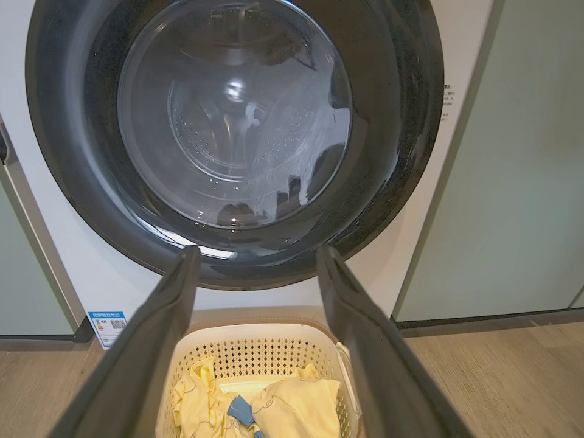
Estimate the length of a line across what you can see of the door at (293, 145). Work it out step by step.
Physical size ≈ 46.7 cm
Edge pixels: (39, 145), (432, 145)
Apparent size = 432 − 39 = 393 px
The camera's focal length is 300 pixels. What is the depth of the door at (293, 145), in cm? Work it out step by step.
Depth = focal length × physical size / apparent size = 300 × 46.7 / 393 = 35.6 cm
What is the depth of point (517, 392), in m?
0.554
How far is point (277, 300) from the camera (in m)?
0.549
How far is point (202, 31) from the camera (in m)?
0.337
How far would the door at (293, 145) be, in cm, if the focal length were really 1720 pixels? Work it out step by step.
Depth = focal length × physical size / apparent size = 1720 × 46.7 / 393 = 204.4 cm
